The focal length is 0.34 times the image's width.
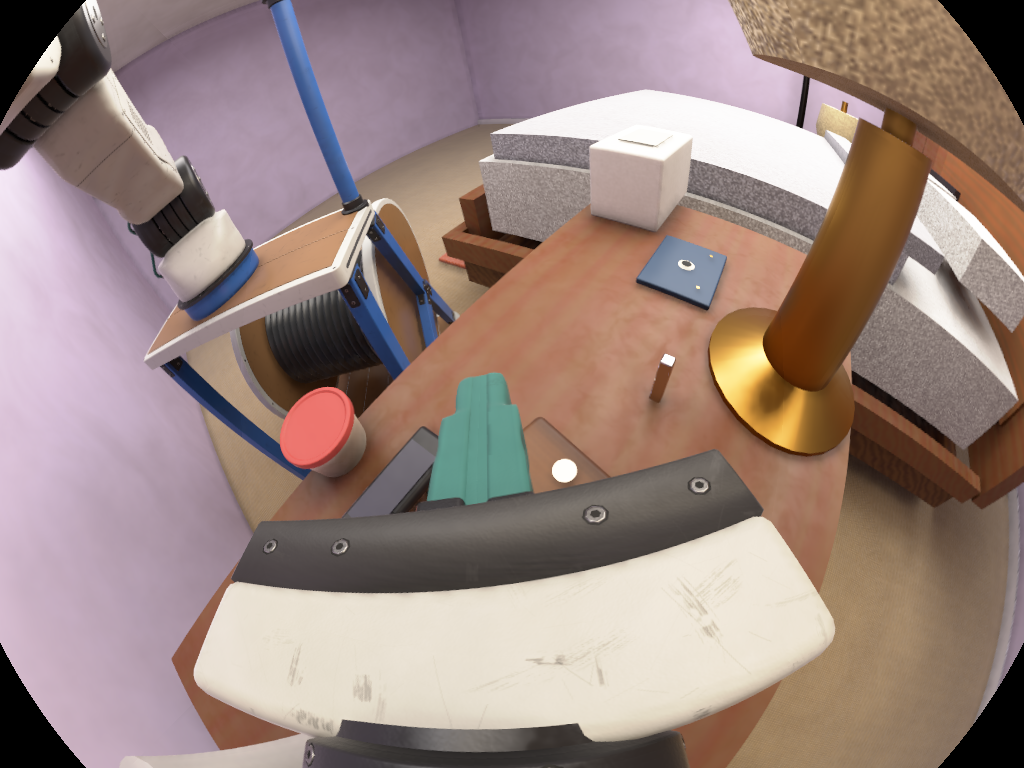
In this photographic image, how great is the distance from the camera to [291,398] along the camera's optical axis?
85.0cm

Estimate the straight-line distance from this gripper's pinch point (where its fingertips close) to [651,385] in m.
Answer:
0.256

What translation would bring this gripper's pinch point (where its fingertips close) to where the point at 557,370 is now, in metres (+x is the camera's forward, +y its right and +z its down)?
(0.228, 0.062, -0.020)

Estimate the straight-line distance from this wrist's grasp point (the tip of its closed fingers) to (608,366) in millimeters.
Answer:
252

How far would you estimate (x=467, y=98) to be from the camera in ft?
12.689

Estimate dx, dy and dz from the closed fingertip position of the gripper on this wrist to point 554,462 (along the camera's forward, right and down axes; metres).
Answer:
(0.071, 0.040, 0.047)

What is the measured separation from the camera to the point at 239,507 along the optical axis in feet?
3.568

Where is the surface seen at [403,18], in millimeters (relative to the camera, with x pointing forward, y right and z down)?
(2378, -1338, -4506)

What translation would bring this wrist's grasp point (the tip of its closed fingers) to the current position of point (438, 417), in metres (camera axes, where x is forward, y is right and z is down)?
(0.213, -0.067, 0.031)

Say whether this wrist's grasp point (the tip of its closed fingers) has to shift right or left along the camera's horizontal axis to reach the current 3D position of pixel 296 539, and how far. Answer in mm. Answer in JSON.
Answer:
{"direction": "left", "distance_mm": 36}

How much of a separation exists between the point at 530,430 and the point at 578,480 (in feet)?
0.162

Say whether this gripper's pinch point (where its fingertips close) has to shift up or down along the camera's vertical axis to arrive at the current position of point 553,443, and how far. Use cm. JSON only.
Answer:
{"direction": "down", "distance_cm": 3.6}

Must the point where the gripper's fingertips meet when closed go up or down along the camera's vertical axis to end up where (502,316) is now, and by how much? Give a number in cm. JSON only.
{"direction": "up", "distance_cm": 9.2}

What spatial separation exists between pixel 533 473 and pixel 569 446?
0.100 feet

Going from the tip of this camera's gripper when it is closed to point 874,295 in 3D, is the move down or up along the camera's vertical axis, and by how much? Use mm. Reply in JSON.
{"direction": "up", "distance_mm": 80}

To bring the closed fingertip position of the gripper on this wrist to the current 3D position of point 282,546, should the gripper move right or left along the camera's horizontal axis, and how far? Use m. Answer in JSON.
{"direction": "left", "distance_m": 0.039}

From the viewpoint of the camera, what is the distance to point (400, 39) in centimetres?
257.2

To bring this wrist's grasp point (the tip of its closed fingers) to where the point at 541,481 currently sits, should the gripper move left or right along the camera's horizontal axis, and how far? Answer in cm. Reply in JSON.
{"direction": "right", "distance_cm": 3.1}

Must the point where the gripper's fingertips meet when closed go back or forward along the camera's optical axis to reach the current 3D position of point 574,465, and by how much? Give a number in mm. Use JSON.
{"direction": "forward", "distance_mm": 65}
